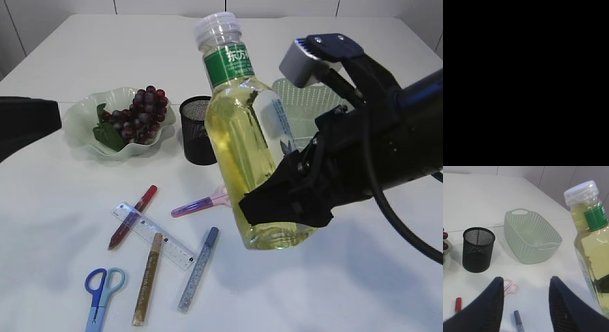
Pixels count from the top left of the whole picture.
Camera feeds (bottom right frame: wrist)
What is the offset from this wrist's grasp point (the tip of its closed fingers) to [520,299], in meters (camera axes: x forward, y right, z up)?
(0.333, -0.015, -0.106)

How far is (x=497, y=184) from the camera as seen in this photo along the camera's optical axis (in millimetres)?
1043

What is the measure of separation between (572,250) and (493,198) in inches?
18.97

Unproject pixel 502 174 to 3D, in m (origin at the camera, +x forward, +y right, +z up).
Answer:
(1.200, -0.164, 0.531)

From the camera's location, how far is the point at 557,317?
98 millimetres

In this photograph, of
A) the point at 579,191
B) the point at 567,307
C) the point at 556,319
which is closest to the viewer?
the point at 567,307

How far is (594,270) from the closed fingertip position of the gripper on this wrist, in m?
0.14

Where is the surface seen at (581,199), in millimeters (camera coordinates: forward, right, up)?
(220, 72, 64)

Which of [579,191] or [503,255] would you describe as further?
[503,255]

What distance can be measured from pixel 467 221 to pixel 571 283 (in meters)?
0.45

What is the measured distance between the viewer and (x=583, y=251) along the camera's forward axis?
23.6 cm

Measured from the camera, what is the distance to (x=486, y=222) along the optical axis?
0.69 meters

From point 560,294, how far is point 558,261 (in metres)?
0.54

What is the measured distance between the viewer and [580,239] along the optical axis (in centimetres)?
23.9

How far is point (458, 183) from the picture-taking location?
0.92 m

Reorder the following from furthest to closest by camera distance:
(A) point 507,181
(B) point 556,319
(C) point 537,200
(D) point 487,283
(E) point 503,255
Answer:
(A) point 507,181 > (C) point 537,200 > (E) point 503,255 > (D) point 487,283 > (B) point 556,319

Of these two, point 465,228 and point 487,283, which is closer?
point 487,283

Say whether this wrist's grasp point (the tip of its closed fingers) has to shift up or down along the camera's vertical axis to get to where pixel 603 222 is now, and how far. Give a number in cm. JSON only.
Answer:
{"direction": "up", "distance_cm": 6.3}

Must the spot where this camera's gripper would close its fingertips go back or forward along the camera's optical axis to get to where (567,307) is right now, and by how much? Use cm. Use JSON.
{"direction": "back", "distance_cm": 4.1}

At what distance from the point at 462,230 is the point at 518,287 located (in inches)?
12.01

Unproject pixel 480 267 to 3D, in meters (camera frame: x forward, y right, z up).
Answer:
(0.476, -0.126, -0.051)

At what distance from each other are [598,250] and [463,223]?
551 mm

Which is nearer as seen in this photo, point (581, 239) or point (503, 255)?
point (581, 239)

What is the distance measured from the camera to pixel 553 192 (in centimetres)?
156.4

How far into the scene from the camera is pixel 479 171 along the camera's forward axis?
1.10 meters

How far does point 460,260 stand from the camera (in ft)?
1.66

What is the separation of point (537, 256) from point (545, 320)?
187 millimetres
